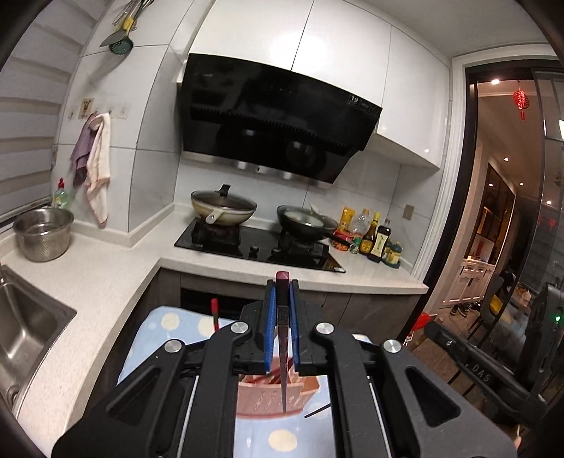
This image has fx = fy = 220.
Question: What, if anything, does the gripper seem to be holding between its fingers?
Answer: A dark reddish-brown stick, likely a chopstick

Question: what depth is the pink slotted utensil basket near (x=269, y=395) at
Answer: 27.6 centimetres

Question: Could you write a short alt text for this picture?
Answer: A robot gripper holds a slim dark stick over a pink container in a modern kitchen with white counters and a black stove.

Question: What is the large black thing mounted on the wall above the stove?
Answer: A range hood

